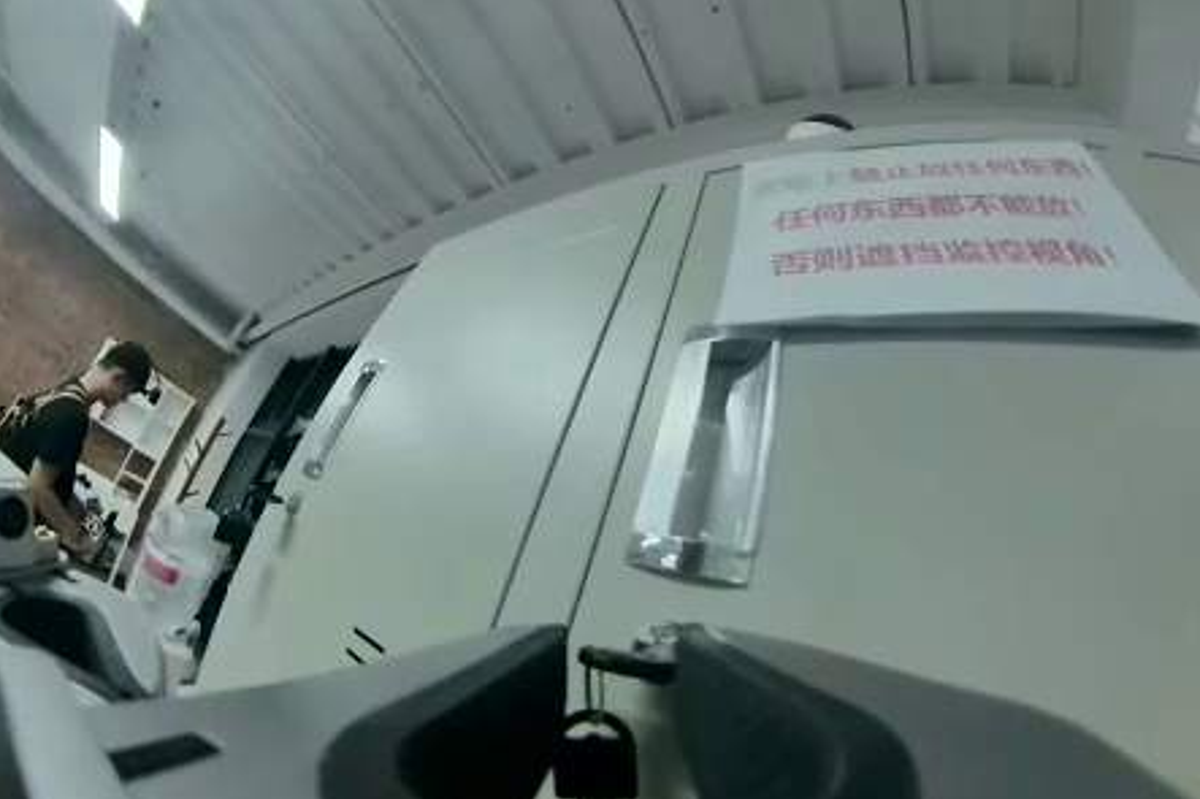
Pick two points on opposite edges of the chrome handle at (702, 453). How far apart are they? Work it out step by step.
Real size ≈ 4.2 cm
Edges: (656, 443), (767, 468)
Apparent size = √((767 - 656)² + (468 - 443)²) = 114 px
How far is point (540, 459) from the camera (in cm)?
18.0
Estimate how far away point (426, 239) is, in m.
1.768
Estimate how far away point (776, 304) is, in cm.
16.3
